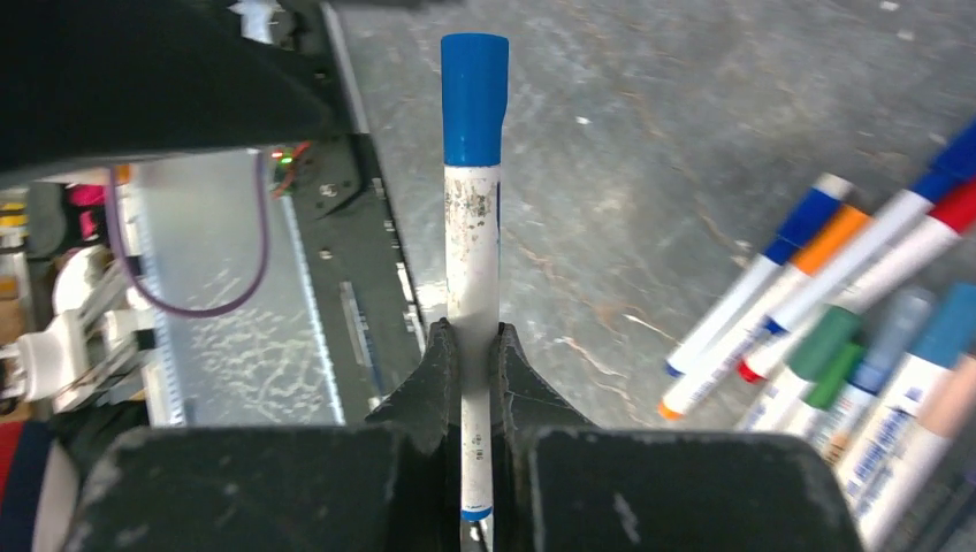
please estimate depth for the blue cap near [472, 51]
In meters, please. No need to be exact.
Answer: 0.12 m
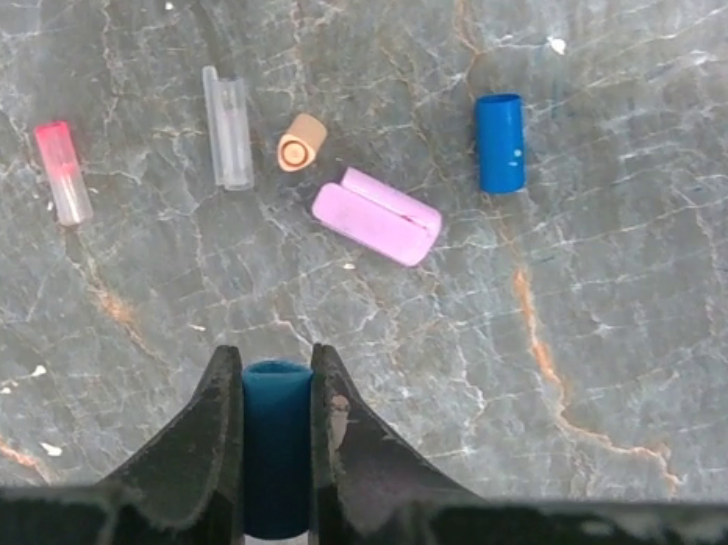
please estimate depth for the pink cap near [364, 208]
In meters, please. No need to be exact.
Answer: 0.24 m
